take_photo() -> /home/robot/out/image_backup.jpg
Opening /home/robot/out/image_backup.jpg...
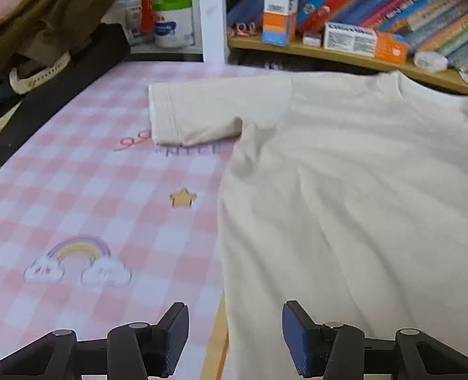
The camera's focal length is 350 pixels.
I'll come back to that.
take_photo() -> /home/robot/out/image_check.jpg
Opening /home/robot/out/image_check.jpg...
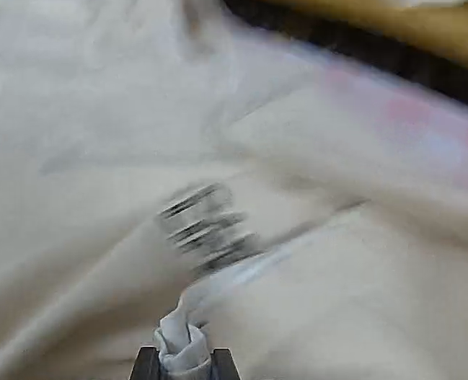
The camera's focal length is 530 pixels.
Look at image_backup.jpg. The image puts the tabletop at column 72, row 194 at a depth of 13.3 in.
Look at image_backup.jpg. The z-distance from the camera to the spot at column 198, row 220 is 12.0 in.
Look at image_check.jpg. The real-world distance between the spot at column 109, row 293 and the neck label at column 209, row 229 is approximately 2.1 in.
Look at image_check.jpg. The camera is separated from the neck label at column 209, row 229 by 9.4 in.
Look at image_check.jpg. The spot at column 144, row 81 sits 12.8 in from the camera.
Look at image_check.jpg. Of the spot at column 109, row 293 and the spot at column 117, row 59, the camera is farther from the spot at column 117, row 59.
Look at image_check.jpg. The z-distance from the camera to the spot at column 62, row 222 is 9.5 in.
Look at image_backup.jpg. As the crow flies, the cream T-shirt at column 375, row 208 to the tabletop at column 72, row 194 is 12.1 in.
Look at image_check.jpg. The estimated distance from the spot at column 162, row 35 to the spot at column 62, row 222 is 6.8 in.
